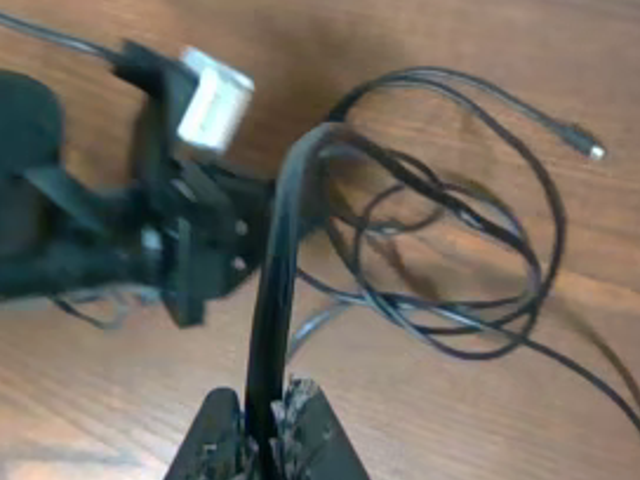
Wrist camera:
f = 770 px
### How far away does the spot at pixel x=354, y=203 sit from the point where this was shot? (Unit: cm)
51.6 centimetres

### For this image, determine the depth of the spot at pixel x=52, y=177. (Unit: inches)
12.2 inches

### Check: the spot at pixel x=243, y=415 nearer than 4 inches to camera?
yes

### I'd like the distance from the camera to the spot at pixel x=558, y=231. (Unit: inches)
19.4 inches

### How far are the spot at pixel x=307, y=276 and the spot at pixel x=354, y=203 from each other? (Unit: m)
0.058 metres

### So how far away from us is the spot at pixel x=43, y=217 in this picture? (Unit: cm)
32.6 centimetres

